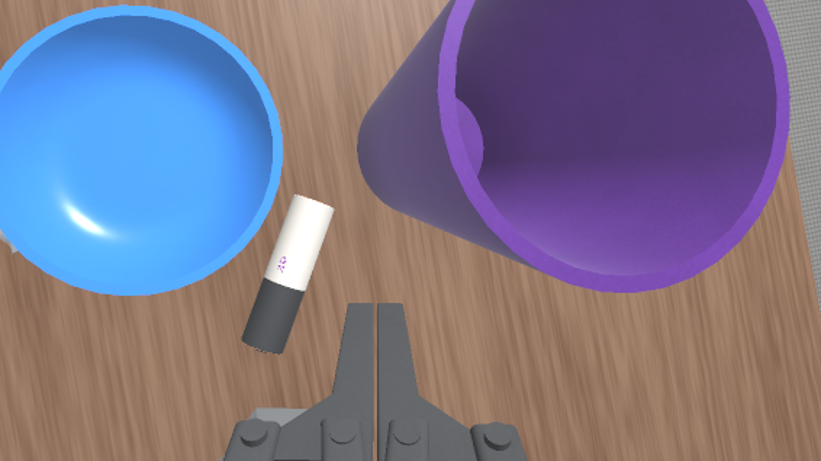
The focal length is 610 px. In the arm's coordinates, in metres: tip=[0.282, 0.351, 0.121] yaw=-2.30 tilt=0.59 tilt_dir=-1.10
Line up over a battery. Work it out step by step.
Battery: at (287, 274)
Where the gripper would land: (325, 282)
Gap right in the picture ≈ -0.015 m
Gap up in the picture ≈ 0.004 m
Picture right, in the arm's axes = (cos(yaw), sin(yaw)) = (cos(-2.30), sin(-2.30)) = (-0.666, -0.746)
Picture up, in the arm's axes = (-sin(yaw), cos(yaw)) = (0.746, -0.666)
Move = gap right × picture right + gap up × picture up = -0.015 × (-0.666, -0.746) + 0.004 × (0.746, -0.666) = (0.013, 0.009) m
New position = tip + move = (0.282, 0.351) + (0.013, 0.009) = (0.295, 0.360) m
Length of the move = √(0.013² + 0.009²) = 0.016 m
Already lined up (within 0.02 m)? 0.016 < 0.02, so yes
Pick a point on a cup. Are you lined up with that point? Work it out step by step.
Cup: at (591, 102)
Where the gripper would land: (325, 282)
Gap right in the picture ≈ 0.060 m
Gap up in the picture ≈ 0.054 m
Picture right, in the arm's axes = (cos(yaw), sin(yaw)) = (cos(-2.30), sin(-2.30)) = (-0.666, -0.746)
Picture up, in the arm's axes = (-sin(yaw), cos(yaw)) = (0.746, -0.666)
Move = gap right × picture right + gap up × picture up = 0.060 × (-0.666, -0.746) + 0.054 × (0.746, -0.666) = (0.000, -0.081) m
New position = tip + move = (0.282, 0.351) + (0.000, -0.081) = (0.282, 0.270) m
Length of the move = √(0.000² + (-0.081)²) = 0.081 m
Lined up (within 0.02 m)? 0.081 ≥ 0.02, so no
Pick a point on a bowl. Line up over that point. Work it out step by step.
Bowl: at (129, 150)
Where the gripper would land: (325, 282)
Gap right in the picture ≈ -0.063 m
Gap up in the picture ≈ 0.044 m
Picture right, in the arm's axes = (cos(yaw), sin(yaw)) = (cos(-2.30), sin(-2.30)) = (-0.666, -0.746)
Picture up, in the arm's axes = (-sin(yaw), cos(yaw)) = (0.746, -0.666)
Move = gap right × picture right + gap up × picture up = -0.063 × (-0.666, -0.746) + 0.044 × (0.746, -0.666) = (0.075, 0.018) m
New position = tip + move = (0.282, 0.351) + (0.075, 0.018) = (0.357, 0.369) m
Length of the move = √(0.075² + 0.018²) = 0.077 m
Already lined up (within 0.02 m)? 0.077 ≥ 0.02, so no
